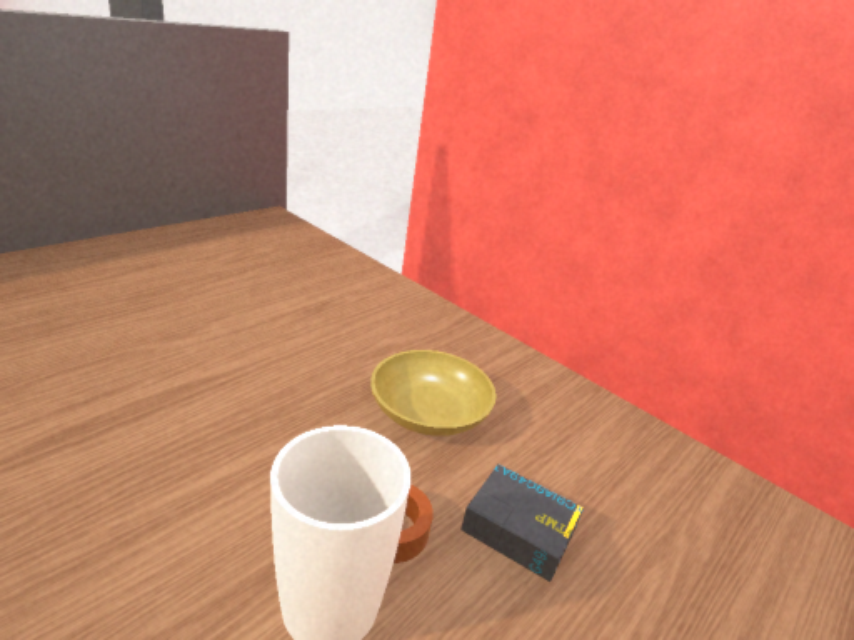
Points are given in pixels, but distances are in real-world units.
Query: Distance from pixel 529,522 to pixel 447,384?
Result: 167 millimetres.
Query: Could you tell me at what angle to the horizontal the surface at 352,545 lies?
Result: 89°.
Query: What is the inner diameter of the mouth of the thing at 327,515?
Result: 60 millimetres.
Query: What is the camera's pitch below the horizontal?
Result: 30°.
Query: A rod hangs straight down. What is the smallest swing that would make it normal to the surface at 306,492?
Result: 88°.
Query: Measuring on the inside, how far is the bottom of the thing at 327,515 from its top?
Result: 99 millimetres.
